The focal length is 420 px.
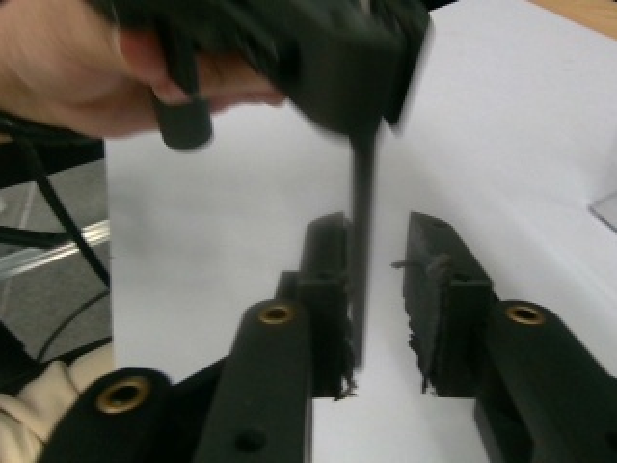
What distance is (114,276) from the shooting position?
328 mm

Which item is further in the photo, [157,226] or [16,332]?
[16,332]

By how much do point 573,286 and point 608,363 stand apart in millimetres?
47

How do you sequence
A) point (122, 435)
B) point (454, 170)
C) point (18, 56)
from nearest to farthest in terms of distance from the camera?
point (122, 435), point (18, 56), point (454, 170)

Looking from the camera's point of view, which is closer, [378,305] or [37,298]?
[378,305]

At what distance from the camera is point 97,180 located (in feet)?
5.139

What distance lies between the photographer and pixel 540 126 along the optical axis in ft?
1.085

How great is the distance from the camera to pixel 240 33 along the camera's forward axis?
0.099m

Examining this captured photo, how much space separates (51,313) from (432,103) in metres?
1.213

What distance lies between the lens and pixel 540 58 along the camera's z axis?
15.46 inches

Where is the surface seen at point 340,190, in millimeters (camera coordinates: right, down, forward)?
(26, -33, 334)

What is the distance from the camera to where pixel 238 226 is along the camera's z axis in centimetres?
33.3

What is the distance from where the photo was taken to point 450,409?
0.692ft

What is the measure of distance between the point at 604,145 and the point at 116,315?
0.379 metres

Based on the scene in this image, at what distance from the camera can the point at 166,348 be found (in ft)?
0.904

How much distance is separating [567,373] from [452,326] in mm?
21

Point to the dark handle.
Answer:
(363,232)

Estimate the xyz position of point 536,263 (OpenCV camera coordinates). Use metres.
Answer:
(0.143, 0.020, 0.252)
